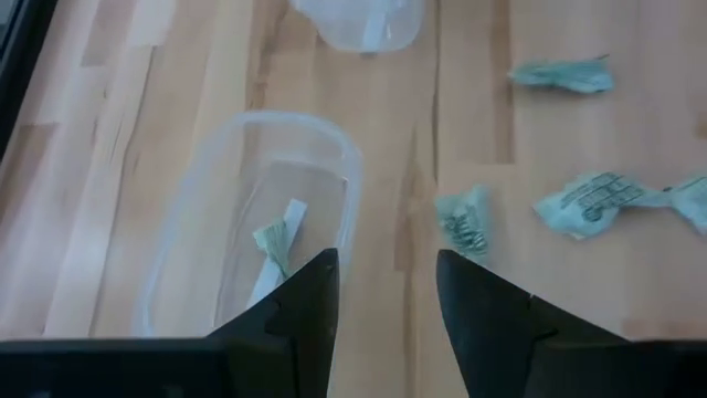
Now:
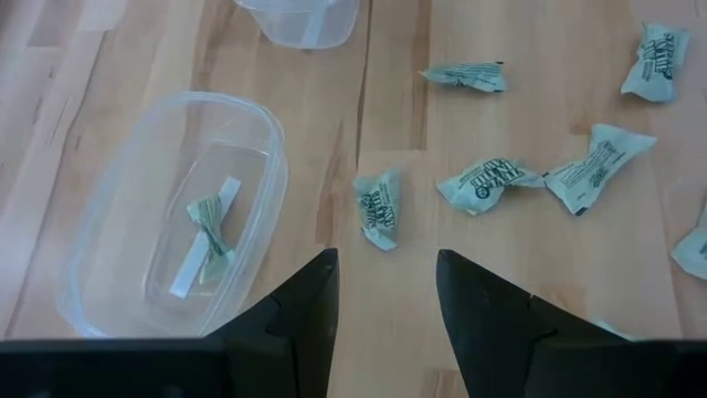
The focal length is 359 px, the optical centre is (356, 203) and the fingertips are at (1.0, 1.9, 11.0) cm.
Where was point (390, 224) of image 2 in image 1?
[482, 253]
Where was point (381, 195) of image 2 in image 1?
[469, 219]
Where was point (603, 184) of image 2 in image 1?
out of view
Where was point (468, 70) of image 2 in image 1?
[563, 69]
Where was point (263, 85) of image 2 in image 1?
[324, 96]
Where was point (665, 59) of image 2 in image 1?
out of view
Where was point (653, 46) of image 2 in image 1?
out of view
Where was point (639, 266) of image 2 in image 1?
out of view
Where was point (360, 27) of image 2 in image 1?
[427, 23]
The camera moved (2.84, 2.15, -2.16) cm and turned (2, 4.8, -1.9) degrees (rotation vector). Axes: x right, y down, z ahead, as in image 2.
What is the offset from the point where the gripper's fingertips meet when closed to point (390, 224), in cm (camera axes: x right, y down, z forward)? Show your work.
Same point in image 1: (482, 253)
Lens distortion: small
With the camera's turn undone = (482, 253) rotated by (-2, -4.8, 1.9) degrees = (448, 268)
Shift in x = 448 - 390 = 58 px
Pixels from centre = 448 - 356 = 92 px
Depth = (focal length × move right - pixels from centre × move ahead) / shift = (359 × 2.84 - 92 × (-2.16)) / 58 = (1019.56 - (-198.72)) / 58 = 1218.28 / 58 = 21.0 cm
Right of the camera = (x - centre x) × depth / focal length = (390 - 356) × 21.0 / 359 = 2.0 cm
Down from the camera = (y - centre y) × depth / focal length = (224 - 203) × 21.0 / 359 = 1.2 cm
From the fingertips = (right, down, depth) - fingertips = (2.0, 1.2, 21.0) - (1.0, 1.9, 11.0) = (1.0, -0.7, 10.0) cm
Would closing now pinch that exact spot? no
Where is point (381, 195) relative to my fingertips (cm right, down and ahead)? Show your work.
Same point in image 1: (469, 219)
Lens distortion: small
With the camera's turn undone = (469, 219) rotated by (-2, -4.8, 1.9) degrees = (436, 234)
Shift in x = 436 - 381 = 55 px
Pixels from centre = 436 - 356 = 80 px
Depth = (focal length × move right - pixels from centre × move ahead) / shift = (359 × 2.84 - 80 × (-2.16)) / 55 = (1019.56 - (-172.8)) / 55 = 1192.36 / 55 = 21.7 cm
Right of the camera = (x - centre x) × depth / focal length = (381 - 356) × 21.7 / 359 = 1.5 cm
Down from the camera = (y - centre y) × depth / focal length = (195 - 203) × 21.7 / 359 = -0.5 cm
From the fingertips = (right, down, depth) - fingertips = (1.5, -0.5, 21.7) - (1.0, 1.9, 11.0) = (0.5, -2.4, 10.7) cm
Would closing now pinch that exact spot? no
